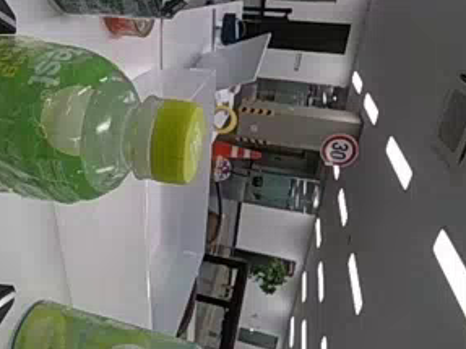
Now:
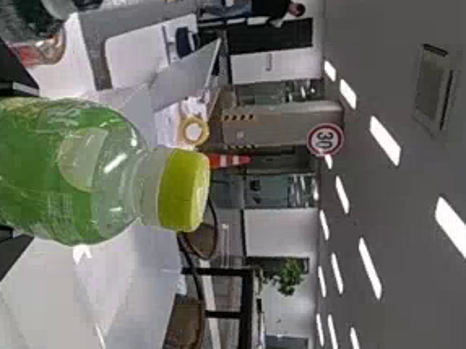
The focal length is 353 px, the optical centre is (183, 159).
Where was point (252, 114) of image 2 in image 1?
[270, 110]
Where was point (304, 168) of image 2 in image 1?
[310, 173]
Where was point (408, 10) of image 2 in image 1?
[453, 36]
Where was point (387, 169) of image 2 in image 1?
[395, 192]
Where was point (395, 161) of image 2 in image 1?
[404, 185]
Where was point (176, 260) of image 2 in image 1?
[200, 244]
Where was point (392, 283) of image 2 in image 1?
[374, 302]
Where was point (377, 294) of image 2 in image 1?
[357, 310]
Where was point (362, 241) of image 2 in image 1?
[353, 257]
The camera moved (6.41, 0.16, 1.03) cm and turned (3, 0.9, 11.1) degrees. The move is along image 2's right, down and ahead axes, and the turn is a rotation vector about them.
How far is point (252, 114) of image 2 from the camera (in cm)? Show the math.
Match in image 1: (270, 110)
Lens distortion: small
Without the rotation = (270, 110) rotated by (-3, -0.9, -11.1) degrees = (254, 114)
Disparity in x = 254 - 252 = 2 px, too small to triangulate
Depth ≈ 783.2 cm
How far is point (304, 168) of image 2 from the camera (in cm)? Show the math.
Match in image 1: (310, 173)
Lens distortion: small
Without the rotation = (310, 173) rotated by (-3, -0.9, -11.1) degrees = (306, 167)
Disparity in x = 306 - 304 = 2 px, too small to triangulate
Depth ≈ 1033.9 cm
